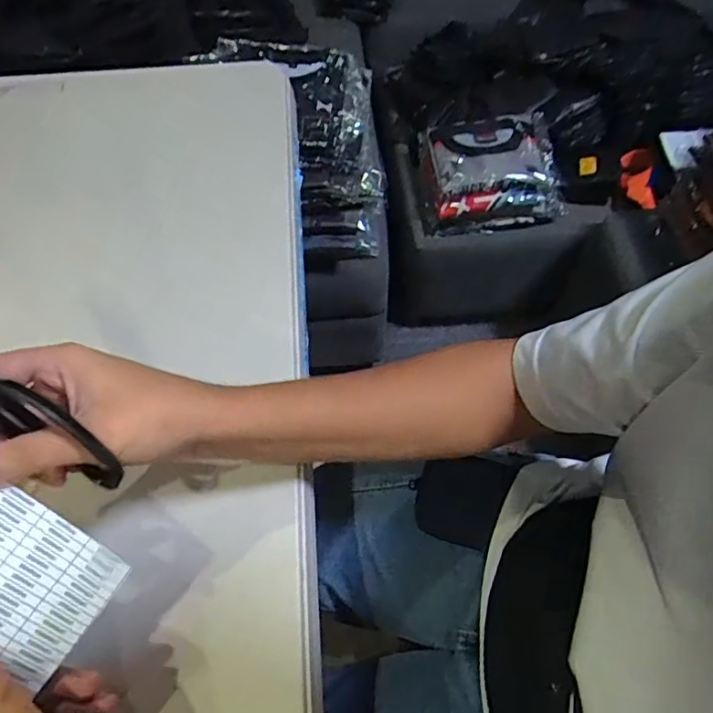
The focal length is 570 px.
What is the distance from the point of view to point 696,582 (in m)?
0.35

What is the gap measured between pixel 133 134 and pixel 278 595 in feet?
1.54

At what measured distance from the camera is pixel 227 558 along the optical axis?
412 mm

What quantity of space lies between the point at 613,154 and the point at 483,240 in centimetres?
33.7

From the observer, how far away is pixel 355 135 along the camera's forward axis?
0.84 m

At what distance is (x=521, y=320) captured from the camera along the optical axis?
1359 mm

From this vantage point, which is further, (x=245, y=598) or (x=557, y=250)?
(x=557, y=250)

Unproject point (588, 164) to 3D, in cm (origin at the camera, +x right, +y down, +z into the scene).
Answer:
(47.3, -39.1, 116.2)

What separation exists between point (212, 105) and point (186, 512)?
1.377ft

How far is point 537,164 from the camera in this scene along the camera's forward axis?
109.6 centimetres

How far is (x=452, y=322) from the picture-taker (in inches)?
52.43

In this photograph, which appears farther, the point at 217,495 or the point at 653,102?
the point at 653,102

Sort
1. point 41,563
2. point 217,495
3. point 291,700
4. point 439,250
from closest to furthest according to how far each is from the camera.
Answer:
point 41,563
point 291,700
point 217,495
point 439,250

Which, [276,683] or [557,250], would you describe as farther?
[557,250]

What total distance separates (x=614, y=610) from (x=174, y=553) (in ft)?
1.02

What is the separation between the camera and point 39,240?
52.9cm

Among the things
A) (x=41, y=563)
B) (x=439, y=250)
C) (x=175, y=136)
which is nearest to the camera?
(x=41, y=563)

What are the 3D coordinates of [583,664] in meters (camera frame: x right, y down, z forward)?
(0.151, 0.204, 0.378)

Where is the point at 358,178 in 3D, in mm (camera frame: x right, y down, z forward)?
(4, -272, 873)

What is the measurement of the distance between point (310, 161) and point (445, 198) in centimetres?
33.3

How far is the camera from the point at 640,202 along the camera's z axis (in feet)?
3.85

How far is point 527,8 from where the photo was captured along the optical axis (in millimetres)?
1324

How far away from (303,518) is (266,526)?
0.091 feet
